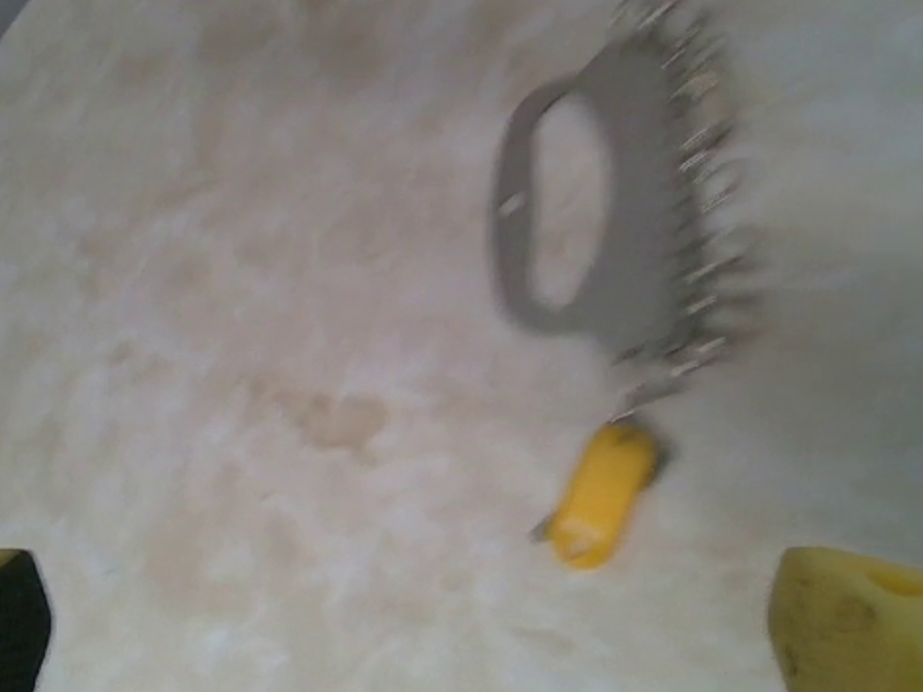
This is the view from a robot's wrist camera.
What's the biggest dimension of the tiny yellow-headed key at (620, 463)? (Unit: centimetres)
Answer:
5
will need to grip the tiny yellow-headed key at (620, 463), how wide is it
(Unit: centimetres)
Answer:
2
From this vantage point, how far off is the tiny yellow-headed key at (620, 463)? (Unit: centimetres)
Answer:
25
